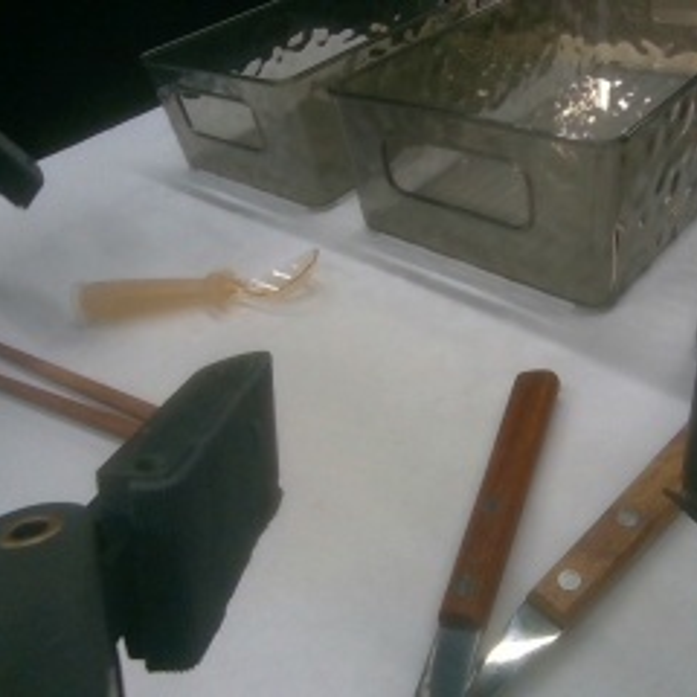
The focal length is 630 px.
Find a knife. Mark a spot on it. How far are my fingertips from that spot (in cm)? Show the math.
Where the fingertips would meet: at (472, 385), depth ≈ 11.2 cm
Knife: at (469, 599), depth ≈ 17.1 cm
Forward = object depth - fingertip depth = 17.1 - 11.2 = 5.9 cm
Right of the fingertips ≈ 0.4 cm
Down from the fingertips ≈ 6.2 cm
Total distance = sqrt(forward^2 + right^2 + down^2) = sqrt(5.9^2 + 0.4^2 + 6.2^2) = 8.6 cm
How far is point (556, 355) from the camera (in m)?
0.253
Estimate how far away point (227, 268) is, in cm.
34.0
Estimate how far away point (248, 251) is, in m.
0.351
